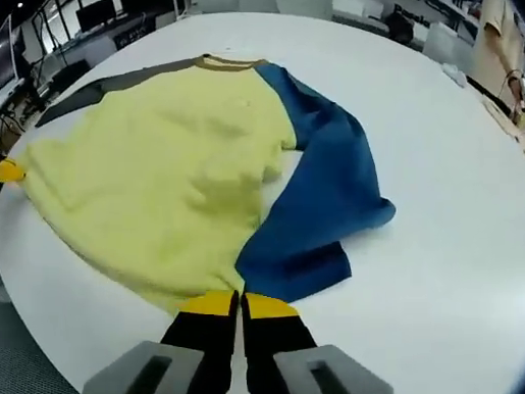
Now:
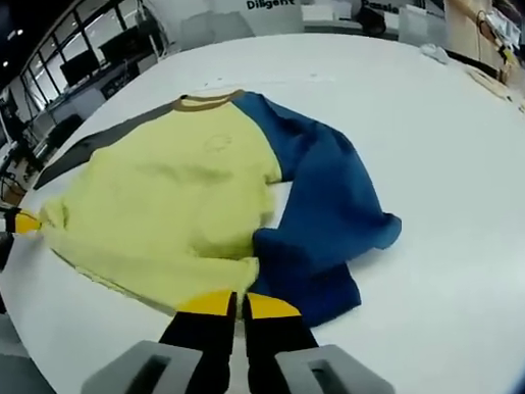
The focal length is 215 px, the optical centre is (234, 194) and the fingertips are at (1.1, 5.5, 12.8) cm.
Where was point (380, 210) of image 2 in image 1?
[378, 194]
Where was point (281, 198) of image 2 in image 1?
[291, 164]
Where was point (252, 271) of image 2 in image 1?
[249, 228]
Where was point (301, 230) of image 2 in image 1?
[305, 197]
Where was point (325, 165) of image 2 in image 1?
[336, 143]
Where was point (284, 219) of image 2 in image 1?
[291, 184]
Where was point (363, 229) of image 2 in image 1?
[360, 208]
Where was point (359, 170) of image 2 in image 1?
[365, 153]
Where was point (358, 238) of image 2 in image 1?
[355, 216]
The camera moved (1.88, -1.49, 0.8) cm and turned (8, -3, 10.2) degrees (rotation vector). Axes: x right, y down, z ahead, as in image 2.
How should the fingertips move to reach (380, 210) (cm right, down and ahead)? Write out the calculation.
Match in image 1: (378, 194)
Lens distortion: too large to triangulate
Estimated depth ≈ 14.6 cm
Right of the camera ≈ 11.9 cm
Down from the camera ≈ 1.3 cm
From the fingertips = (right, down, depth) - fingertips = (11.9, 1.3, 14.6) - (1.1, 5.5, 12.8) = (10.8, -4.2, 1.8) cm
Is that point where the fingertips would close? no
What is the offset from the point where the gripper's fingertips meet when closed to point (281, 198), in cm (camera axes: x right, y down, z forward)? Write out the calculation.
Match in image 1: (291, 164)
Lens distortion: small
Corrected for the turn = (291, 164) rotated by (-8, 3, -10.2) degrees = (299, 183)
Disparity in x = 299 - 281 = 18 px
Pixels from centre = 299 - 234 = 65 px
Depth = (focal length * move right - pixels from centre * move ahead) / disparity = (215 * 1.88 - 65 * 0.8) / 18 = (404.2 - 52) / 18 = 352.2 / 18 = 19.6 cm
Right of the camera = (x - centre x) * depth / focal length = (281 - 234) * 19.6 / 215 = 4.3 cm
Down from the camera = (y - centre y) * depth / focal length = (198 - 194) * 19.6 / 215 = 0.4 cm
From the fingertips = (right, down, depth) - fingertips = (4.3, 0.4, 19.6) - (1.1, 5.5, 12.8) = (3.2, -5.1, 6.8) cm
Is that point where the fingertips would close? no
